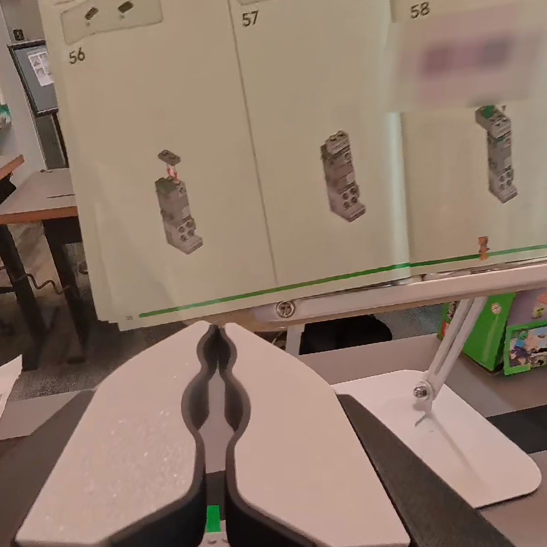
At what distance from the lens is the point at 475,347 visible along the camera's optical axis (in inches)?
18.73

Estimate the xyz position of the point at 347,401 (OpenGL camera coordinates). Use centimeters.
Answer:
(1.6, -3.0, -9.2)

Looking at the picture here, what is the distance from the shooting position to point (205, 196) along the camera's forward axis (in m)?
0.23

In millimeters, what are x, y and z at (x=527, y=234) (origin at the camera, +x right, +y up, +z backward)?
(151, 18, -281)

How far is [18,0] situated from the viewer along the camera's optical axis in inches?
207.31

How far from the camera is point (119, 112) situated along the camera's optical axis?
233 millimetres

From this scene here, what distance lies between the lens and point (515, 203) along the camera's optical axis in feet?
0.92

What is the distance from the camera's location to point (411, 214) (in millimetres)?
272

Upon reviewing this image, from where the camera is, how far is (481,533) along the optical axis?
2.50 inches

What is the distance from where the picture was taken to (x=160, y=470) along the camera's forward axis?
0.220 ft

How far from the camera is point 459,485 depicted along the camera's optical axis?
319 millimetres
